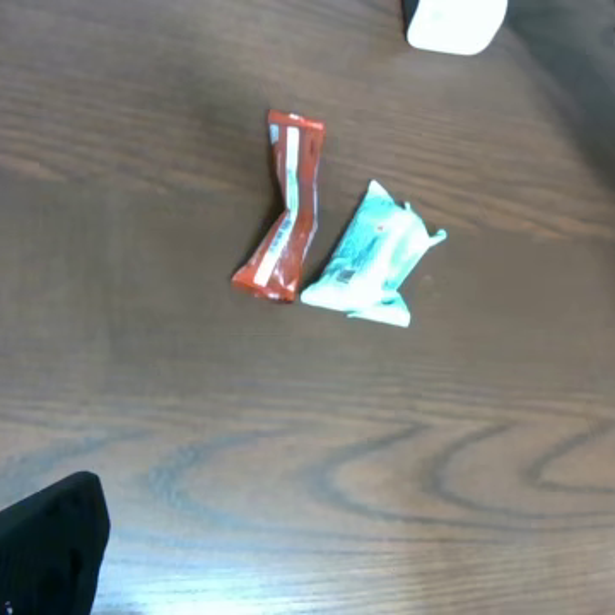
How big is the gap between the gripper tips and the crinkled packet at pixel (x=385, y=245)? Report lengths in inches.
About 14.2 inches
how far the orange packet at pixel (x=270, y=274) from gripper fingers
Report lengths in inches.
About 13.8 inches
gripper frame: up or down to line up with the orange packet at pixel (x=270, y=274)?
Down
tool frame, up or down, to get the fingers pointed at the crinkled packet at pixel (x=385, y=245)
Down
